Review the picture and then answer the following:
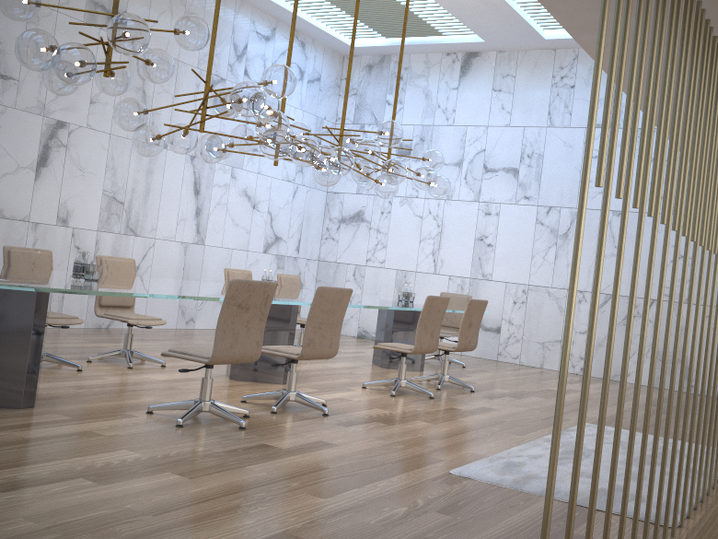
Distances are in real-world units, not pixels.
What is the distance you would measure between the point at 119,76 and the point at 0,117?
133 inches

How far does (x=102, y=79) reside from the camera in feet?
21.5

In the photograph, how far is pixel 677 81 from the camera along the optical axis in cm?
318

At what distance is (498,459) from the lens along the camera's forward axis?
17.6 ft

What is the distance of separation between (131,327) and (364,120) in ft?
25.1

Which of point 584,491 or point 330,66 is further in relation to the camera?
point 330,66

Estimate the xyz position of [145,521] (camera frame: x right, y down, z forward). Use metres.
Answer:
(-0.88, 1.04, 3.46)

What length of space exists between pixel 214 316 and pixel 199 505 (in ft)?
29.4

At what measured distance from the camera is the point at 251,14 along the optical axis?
12.6m

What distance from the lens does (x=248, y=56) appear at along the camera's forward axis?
12600 mm

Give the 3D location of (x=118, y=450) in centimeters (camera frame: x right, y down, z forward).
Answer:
(-133, 99, 458)

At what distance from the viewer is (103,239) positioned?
1063 centimetres

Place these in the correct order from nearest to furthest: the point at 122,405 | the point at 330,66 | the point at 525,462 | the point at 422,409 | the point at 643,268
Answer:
the point at 525,462, the point at 122,405, the point at 422,409, the point at 643,268, the point at 330,66

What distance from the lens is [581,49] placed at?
41.0 feet

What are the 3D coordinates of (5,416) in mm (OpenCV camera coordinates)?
(-2147, 895, 5083)

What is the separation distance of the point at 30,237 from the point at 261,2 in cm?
506

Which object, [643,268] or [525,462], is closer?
[525,462]

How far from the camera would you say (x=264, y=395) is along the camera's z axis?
21.4 feet

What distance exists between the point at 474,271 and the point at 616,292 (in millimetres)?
10579

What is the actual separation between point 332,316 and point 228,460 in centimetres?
201

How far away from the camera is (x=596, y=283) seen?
245cm

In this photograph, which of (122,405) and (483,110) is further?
(483,110)

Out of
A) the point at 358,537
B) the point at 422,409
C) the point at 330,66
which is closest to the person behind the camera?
the point at 358,537
